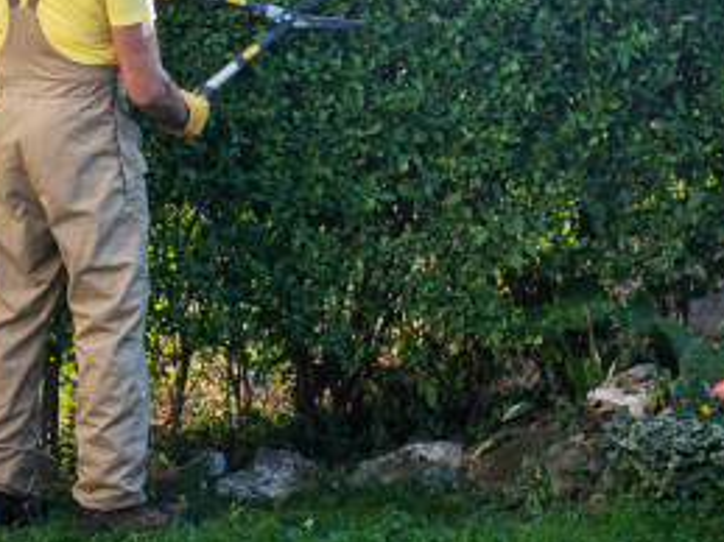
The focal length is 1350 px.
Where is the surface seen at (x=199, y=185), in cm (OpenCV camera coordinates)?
(-63, -33, 520)

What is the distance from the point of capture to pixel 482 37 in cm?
536

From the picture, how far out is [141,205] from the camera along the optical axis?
14.7 feet

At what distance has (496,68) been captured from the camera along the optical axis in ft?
17.8

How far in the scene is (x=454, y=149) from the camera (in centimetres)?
538

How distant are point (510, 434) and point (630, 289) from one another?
84 centimetres

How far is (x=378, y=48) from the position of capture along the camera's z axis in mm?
5303

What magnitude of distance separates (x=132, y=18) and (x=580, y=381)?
7.90 ft

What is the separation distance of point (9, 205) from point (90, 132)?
414mm

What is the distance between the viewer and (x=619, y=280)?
560 centimetres

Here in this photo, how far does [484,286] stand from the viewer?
17.8ft

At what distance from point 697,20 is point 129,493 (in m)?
2.95

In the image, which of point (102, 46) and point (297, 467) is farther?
point (297, 467)

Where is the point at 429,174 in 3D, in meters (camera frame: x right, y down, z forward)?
(0.26, -0.38, 5.35)

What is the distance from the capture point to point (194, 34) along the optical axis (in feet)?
16.8

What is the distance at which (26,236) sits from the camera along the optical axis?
4.51 meters

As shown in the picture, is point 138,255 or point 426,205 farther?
point 426,205

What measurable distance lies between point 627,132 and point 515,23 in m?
0.64

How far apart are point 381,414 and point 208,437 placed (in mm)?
717

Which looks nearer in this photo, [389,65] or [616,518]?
[616,518]

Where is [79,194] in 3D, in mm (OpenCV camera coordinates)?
(-922, -250, 4339)
